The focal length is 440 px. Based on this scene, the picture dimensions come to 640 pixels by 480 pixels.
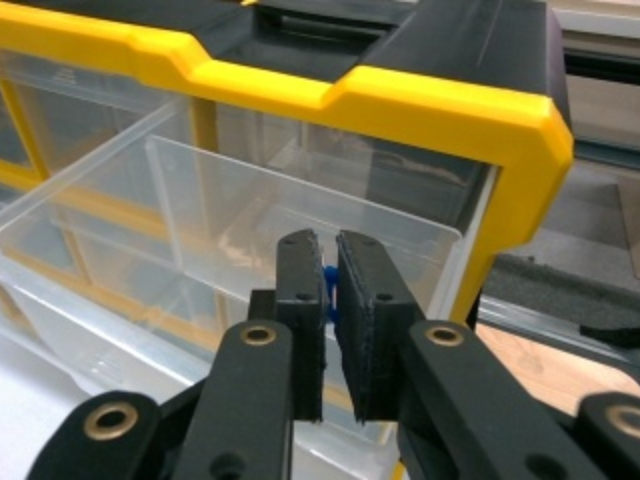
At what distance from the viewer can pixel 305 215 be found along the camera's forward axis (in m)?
0.137

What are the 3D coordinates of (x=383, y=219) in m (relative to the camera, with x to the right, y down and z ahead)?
(0.016, -0.006, 0.117)

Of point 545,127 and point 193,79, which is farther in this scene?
point 193,79

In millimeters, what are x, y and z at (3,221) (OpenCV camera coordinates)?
(-87, -5, 112)

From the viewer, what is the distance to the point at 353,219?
0.403 ft

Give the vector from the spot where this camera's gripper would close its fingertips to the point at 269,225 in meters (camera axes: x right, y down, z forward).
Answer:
(-0.019, -0.014, 0.045)

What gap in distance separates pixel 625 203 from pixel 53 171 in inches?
75.27

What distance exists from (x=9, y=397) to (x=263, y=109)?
1.256ft

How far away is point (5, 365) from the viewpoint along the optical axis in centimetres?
38.8

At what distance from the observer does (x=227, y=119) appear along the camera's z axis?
0.180 metres

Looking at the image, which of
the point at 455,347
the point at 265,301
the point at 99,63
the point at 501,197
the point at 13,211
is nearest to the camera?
the point at 455,347

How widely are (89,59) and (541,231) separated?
5.337 ft

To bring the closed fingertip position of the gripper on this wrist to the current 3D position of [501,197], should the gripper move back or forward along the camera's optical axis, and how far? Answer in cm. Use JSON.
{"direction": "forward", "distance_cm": 2.7}

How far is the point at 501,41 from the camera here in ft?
0.570

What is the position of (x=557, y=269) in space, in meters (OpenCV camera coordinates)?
(0.743, 0.092, 1.419)

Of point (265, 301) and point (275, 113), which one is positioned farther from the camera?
point (275, 113)

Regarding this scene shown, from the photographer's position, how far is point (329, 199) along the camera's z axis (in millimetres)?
125

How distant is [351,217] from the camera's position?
12.3cm

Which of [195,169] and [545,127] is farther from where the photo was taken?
[195,169]

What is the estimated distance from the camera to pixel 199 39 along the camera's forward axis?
165 millimetres

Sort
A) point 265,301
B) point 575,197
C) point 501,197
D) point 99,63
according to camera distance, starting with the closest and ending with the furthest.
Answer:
point 265,301 < point 501,197 < point 99,63 < point 575,197

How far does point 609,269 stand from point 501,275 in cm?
35.8

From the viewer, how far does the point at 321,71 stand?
6.41 inches

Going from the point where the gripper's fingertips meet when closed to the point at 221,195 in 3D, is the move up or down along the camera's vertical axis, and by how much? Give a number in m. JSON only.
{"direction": "up", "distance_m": 0.025}

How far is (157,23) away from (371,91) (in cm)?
10.0

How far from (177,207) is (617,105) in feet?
4.357

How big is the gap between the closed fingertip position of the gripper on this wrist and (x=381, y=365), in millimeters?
36
